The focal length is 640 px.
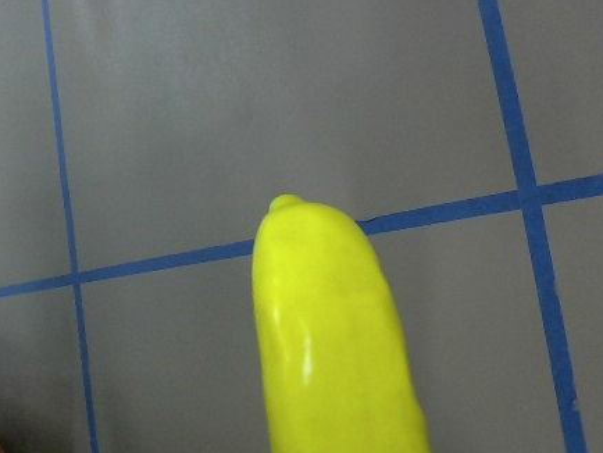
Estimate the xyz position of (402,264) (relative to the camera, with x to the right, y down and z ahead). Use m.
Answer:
(0.058, 0.022, 0.369)

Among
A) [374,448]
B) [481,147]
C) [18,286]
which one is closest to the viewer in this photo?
[374,448]

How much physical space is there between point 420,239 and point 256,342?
0.145m

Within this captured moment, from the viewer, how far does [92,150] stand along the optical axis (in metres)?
0.543

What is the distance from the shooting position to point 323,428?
0.462 feet

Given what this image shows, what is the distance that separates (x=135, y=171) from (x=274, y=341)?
385 millimetres

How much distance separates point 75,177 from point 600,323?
43.3 cm

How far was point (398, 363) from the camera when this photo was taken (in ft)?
0.490

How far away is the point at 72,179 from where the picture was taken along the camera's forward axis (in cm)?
56.3

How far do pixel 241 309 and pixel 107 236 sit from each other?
0.156 m

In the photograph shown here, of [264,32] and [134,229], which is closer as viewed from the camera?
[264,32]

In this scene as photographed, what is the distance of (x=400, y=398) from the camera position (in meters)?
0.145

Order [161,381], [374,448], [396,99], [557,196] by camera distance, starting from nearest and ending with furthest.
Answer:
[374,448] → [557,196] → [396,99] → [161,381]

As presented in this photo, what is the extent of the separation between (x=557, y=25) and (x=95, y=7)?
1.259ft

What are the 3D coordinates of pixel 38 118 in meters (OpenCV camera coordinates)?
(-0.244, -0.100, 0.593)

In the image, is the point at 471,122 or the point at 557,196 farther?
the point at 471,122

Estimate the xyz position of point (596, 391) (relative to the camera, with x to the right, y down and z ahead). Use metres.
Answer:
(0.141, 0.079, 0.309)

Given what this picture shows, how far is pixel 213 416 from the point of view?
1.538ft

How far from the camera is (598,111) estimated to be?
0.987 ft

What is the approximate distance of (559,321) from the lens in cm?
31.7

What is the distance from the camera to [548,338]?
1.053 ft

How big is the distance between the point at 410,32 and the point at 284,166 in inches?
4.64

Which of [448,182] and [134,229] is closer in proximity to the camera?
[448,182]
